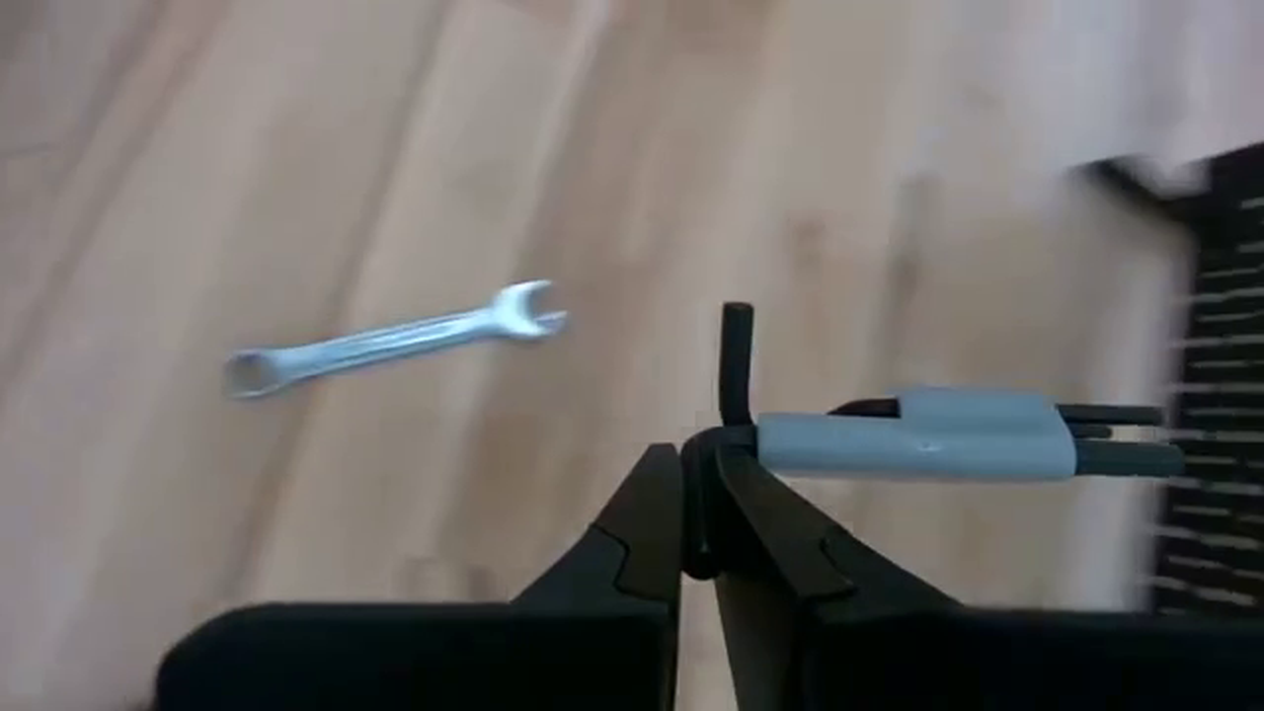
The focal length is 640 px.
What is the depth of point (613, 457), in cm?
25.6
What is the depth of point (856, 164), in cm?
31.7
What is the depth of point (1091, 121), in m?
0.40
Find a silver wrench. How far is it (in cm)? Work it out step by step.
Position in the image: (265, 368)
Endpoints: (227, 373), (529, 311)
Size in pixels = √((529 - 227)² + (373 - 311)²) = 308 px
Actual size ≈ 10.2 cm
Depth = focal length · actual size / size in pixels = 640 · 10.2 / 308 = 21.2 cm
